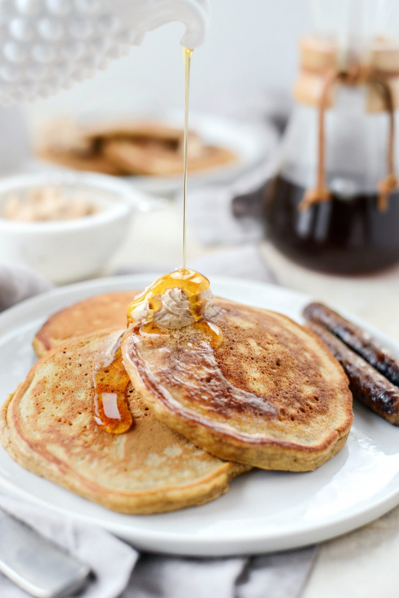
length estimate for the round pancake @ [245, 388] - 10 cm
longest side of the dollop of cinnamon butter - 4 cm
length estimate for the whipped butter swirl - 4 cm
